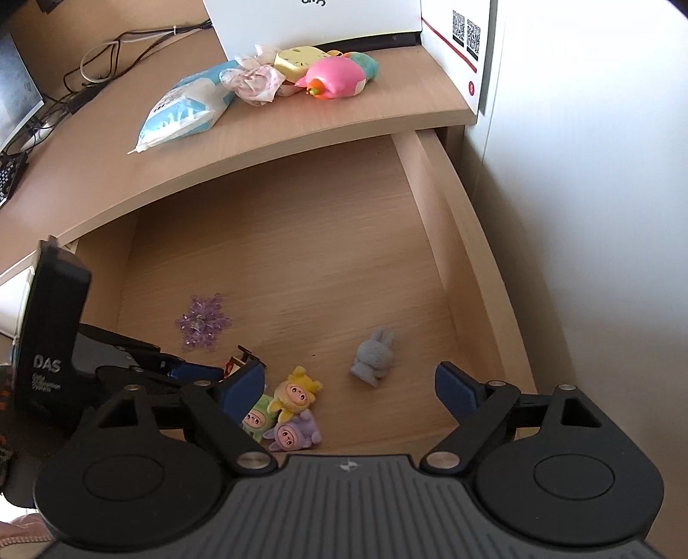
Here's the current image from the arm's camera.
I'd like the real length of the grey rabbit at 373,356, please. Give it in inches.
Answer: about 1.9 in
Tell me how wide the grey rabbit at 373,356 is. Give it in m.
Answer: about 0.030 m
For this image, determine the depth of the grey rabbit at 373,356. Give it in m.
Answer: about 0.259 m
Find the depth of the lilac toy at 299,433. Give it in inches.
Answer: about 9.6 in
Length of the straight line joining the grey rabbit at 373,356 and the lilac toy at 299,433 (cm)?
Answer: about 8.8 cm
